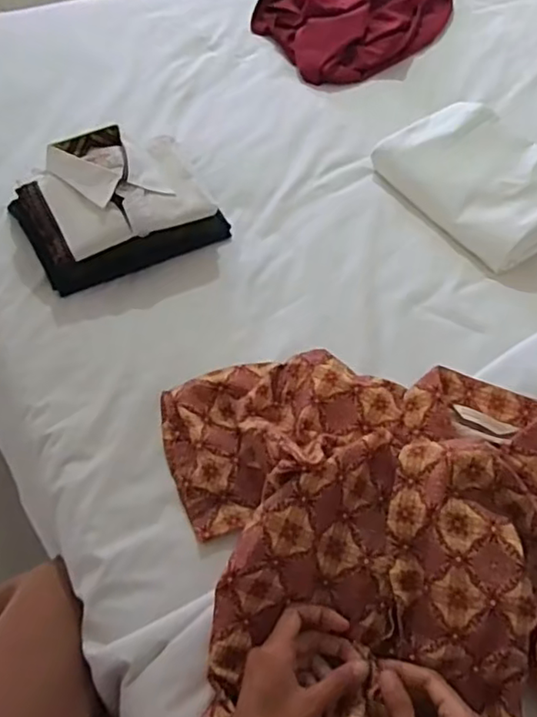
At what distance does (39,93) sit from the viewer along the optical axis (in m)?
1.00

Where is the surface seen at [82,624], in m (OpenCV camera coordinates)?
(-0.175, 0.250, 0.588)

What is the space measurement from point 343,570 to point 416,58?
102.4 centimetres

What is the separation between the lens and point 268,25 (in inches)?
47.11

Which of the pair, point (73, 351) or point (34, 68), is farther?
point (34, 68)

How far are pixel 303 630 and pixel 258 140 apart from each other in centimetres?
74.8

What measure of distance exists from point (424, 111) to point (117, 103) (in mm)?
528

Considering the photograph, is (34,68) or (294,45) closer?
(34,68)

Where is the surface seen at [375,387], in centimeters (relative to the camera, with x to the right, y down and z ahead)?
(11.4, 3.1, 64.8)

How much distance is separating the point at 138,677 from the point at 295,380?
12.72 inches

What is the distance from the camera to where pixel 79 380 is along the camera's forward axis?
70.6cm

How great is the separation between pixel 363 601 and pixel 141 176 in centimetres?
57.8

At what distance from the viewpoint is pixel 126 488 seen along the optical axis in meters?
0.64

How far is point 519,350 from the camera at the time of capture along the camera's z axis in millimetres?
688

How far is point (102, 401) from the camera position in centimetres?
69.0

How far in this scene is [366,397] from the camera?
0.64 metres

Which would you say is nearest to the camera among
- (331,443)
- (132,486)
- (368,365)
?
(331,443)

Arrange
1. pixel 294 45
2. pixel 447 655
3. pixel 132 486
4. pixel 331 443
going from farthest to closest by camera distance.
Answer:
pixel 294 45
pixel 132 486
pixel 331 443
pixel 447 655

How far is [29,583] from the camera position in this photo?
2.052 ft

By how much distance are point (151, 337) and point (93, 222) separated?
0.16 m

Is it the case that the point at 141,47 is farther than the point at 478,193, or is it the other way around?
the point at 141,47

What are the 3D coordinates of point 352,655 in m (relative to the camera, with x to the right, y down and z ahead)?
(0.073, 0.254, 0.532)

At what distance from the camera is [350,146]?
100.2 cm
